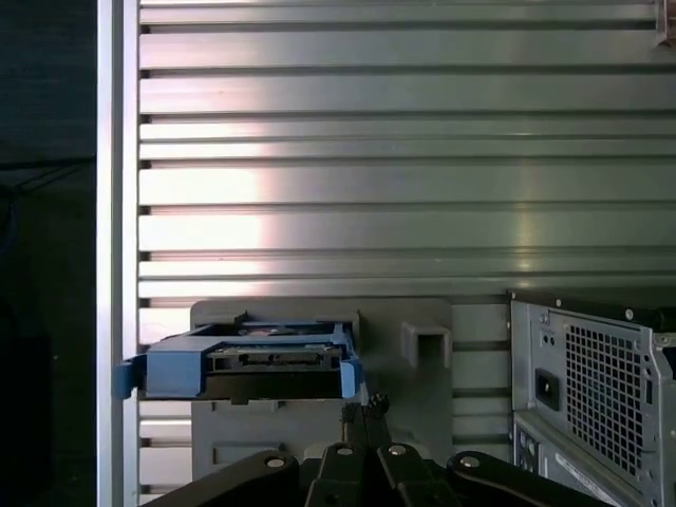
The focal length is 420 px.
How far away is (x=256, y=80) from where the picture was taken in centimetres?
36.0

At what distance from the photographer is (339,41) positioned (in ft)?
1.182

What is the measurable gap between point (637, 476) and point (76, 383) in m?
1.307

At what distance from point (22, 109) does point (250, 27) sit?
122.4cm

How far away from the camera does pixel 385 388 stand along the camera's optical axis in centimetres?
34.9

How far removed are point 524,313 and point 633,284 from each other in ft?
0.349

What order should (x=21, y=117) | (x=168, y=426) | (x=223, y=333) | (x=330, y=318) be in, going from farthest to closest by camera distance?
1. (x=21, y=117)
2. (x=168, y=426)
3. (x=330, y=318)
4. (x=223, y=333)

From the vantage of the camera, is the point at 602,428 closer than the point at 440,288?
Yes

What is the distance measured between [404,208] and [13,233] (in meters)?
1.247

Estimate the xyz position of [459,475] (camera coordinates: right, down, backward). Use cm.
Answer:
(3.1, 5.5, -10.4)

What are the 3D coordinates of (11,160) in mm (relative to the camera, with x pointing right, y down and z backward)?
(-952, -285, -1201)

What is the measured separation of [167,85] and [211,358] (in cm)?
27.0

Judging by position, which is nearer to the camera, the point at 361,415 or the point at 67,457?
the point at 361,415

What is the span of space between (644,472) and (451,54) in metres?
0.327

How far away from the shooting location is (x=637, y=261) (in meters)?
0.359

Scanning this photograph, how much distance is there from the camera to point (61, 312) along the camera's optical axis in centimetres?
115.6

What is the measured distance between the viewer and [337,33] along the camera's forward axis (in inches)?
14.19

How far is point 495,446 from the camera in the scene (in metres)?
0.354

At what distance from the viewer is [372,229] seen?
0.358m

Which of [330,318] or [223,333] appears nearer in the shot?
[223,333]

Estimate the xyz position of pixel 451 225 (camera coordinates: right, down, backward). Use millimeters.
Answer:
(97, -28, -358)

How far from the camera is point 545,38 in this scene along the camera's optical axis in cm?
36.0

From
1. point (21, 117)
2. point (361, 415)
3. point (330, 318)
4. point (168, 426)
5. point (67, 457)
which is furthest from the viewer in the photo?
point (21, 117)
